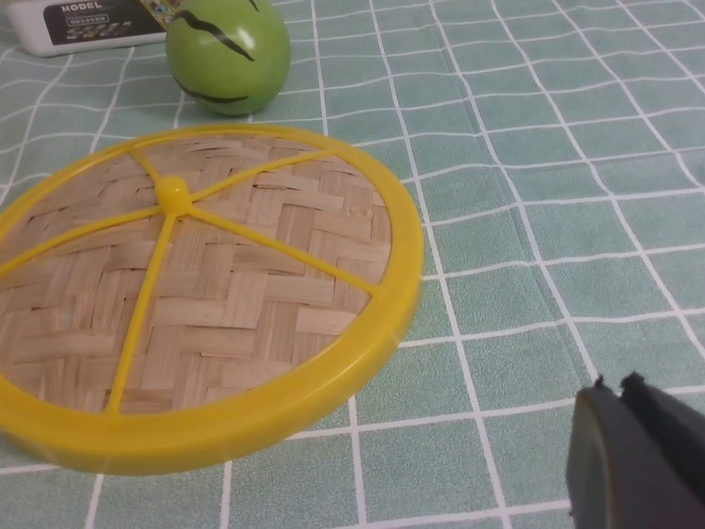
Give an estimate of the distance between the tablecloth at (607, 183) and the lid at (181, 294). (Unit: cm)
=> Around 22.8 centimeters.
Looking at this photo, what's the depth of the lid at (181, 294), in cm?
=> 27.0 centimeters from the camera.
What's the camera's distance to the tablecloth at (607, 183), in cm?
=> Looks like 35.4 centimeters.
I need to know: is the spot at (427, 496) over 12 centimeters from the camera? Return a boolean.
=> true
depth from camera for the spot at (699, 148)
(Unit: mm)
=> 372 millimeters from the camera.
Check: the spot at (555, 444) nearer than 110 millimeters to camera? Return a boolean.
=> false
